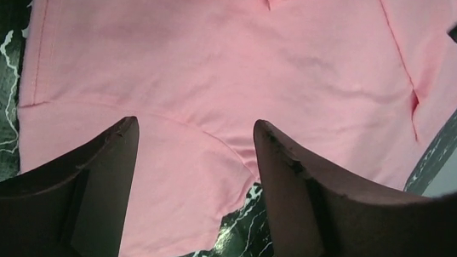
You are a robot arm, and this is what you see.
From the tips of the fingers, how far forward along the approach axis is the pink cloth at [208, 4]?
93 millimetres.
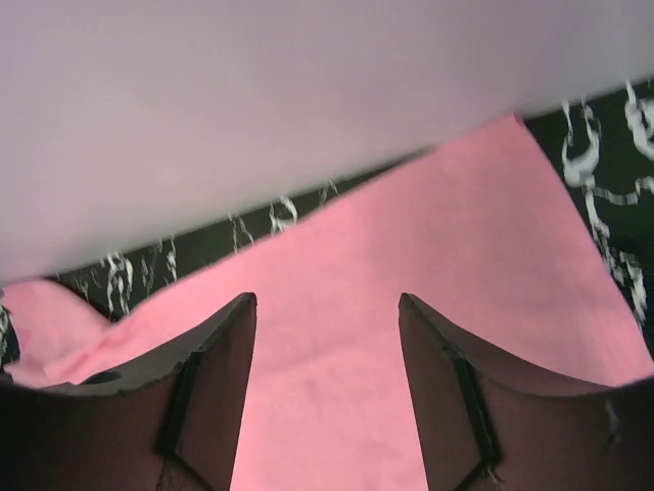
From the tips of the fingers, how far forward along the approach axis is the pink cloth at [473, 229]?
101 millimetres.
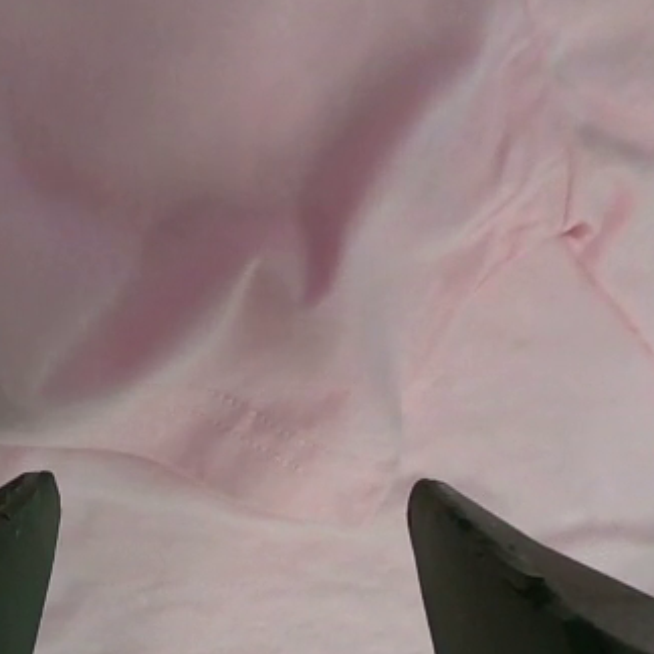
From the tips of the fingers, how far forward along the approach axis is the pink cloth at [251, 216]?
63 millimetres.
